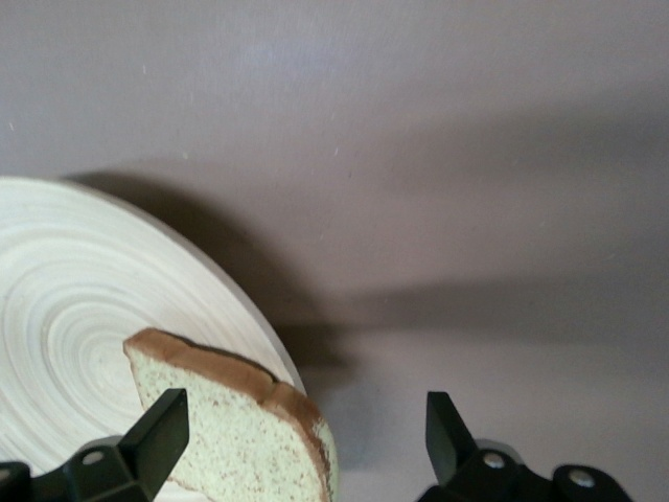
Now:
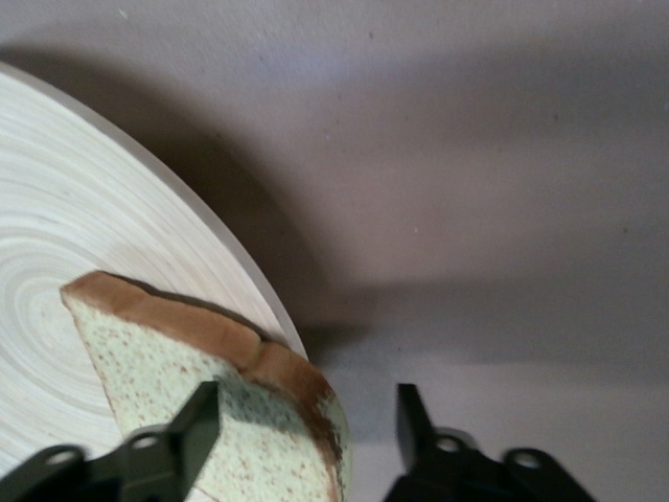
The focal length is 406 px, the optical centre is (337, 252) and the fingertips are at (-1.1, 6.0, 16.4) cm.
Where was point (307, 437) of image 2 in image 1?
[305, 452]
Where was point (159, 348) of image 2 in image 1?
[198, 387]
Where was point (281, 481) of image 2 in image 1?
[286, 490]
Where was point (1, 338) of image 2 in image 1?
[63, 379]
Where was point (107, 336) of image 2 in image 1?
[156, 378]
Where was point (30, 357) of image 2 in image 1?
[85, 395]
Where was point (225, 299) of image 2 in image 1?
[247, 351]
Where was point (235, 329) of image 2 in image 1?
[255, 373]
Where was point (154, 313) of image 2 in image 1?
[195, 360]
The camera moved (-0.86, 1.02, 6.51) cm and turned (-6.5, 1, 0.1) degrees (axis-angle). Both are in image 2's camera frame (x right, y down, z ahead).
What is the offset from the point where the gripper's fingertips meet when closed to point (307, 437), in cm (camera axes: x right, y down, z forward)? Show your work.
Same point in image 1: (305, 452)
Lens distortion: small
Corrected for the turn = (305, 452) rotated by (6.5, -1, -0.1) degrees = (300, 398)
Shift in y = 398 - 437 = -39 px
Pixels from centre = 398 - 252 = 146 px
Depth = (focal length × move down - pixels from centre × move ahead) / shift = (406 × 1.02 - 146 × 6.51) / (-39) = (414.12 - 950.46) / (-39) = -536.34 / (-39) = 13.8 cm
Right of the camera = (x - centre x) × depth / focal length = (307 - 337) × 13.8 / 406 = -1.0 cm
Down from the camera = (y - centre y) × depth / focal length = (437 - 252) × 13.8 / 406 = 6.3 cm
From the fingertips = (right, down, depth) - fingertips = (-1.0, 6.3, 13.8) - (-1.1, 6.0, 16.4) = (0.1, 0.3, -2.6) cm
Is that point where the fingertips would close? maybe
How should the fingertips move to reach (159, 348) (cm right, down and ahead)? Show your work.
Same point in image 1: (198, 387)
Lens distortion: small
Corrected for the turn = (198, 387) rotated by (6.5, -1, -0.1) degrees = (195, 338)
Shift in x = 195 - 159 = 36 px
Pixels from centre = 195 - 337 = -142 px
Depth = (focal length × move right - pixels from centre × move ahead) / shift = (406 × (-0.86) - (-142) × 6.51) / 36 = (-349.16 - (-924.42)) / 36 = 575.26 / 36 = 16.0 cm
Right of the camera = (x - centre x) × depth / focal length = (159 - 337) × 16.0 / 406 = -7.0 cm
Down from the camera = (y - centre y) × depth / focal length = (348 - 252) × 16.0 / 406 = 3.8 cm
From the fingertips = (right, down, depth) - fingertips = (-7.0, 3.8, 16.0) - (-1.1, 6.0, 16.4) = (-5.9, -2.2, -0.4) cm
Is that point where the fingertips would close? no
